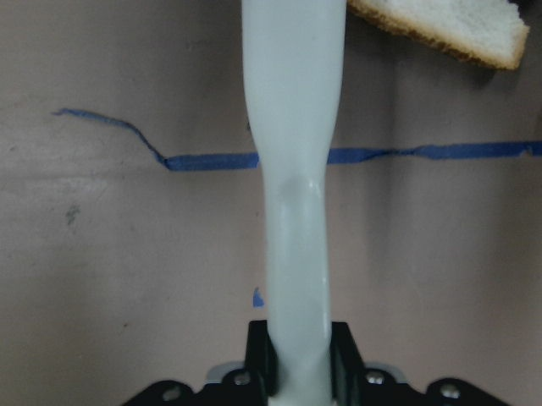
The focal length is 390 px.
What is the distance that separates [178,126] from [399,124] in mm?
137

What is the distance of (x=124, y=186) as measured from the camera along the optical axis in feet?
0.809

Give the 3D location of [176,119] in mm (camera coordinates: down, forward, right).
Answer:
(-52, 238, -59)

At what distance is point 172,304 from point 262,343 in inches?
5.84

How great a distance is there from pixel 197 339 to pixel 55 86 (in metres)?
0.187

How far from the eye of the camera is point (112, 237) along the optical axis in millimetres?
254

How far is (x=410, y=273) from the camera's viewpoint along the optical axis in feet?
0.899

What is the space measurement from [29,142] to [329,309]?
0.205 metres

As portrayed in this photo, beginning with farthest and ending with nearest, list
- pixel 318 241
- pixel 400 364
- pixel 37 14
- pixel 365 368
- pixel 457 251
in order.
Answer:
pixel 400 364, pixel 457 251, pixel 37 14, pixel 318 241, pixel 365 368

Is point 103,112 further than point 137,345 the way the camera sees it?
No

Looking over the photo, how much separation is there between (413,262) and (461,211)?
4.7 centimetres

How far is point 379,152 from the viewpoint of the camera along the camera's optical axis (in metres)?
0.251

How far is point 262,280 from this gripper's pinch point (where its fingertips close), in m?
0.110

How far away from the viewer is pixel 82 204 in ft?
0.813

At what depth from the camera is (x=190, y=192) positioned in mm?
250

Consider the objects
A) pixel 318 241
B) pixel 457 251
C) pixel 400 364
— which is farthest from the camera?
pixel 400 364

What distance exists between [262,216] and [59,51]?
154 millimetres

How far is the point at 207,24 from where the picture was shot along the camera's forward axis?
226 mm

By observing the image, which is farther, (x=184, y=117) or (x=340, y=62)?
(x=184, y=117)

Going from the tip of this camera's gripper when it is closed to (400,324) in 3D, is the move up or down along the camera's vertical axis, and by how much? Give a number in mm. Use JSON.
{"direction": "down", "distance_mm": 29}

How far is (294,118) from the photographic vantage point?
5.79 inches

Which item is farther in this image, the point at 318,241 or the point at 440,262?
the point at 440,262

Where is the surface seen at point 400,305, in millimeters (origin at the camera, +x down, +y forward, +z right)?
(72, 280, 90)

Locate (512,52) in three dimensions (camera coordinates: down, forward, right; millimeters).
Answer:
(-89, 227, 139)

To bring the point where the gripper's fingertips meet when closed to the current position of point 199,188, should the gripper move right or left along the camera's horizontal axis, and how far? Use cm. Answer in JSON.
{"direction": "left", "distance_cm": 5.9}

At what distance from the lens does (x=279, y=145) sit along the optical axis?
0.148 metres

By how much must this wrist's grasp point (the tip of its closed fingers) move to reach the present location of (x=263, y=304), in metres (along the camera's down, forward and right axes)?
(0.012, 0.113, -0.019)
